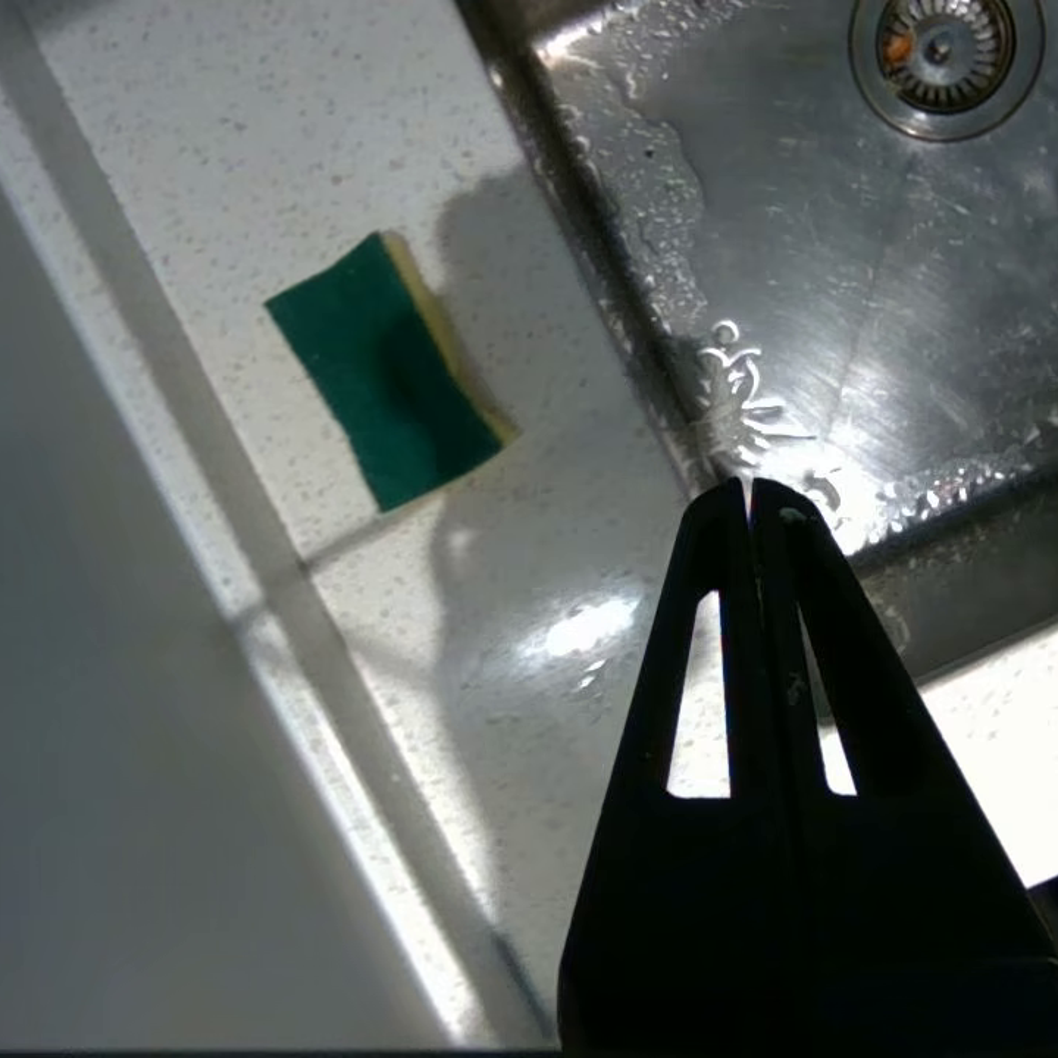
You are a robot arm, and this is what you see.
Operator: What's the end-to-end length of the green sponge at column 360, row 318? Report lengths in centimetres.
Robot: 9.7
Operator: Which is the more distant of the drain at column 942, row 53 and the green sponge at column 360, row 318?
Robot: drain
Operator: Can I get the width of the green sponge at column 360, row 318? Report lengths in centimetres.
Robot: 5.6
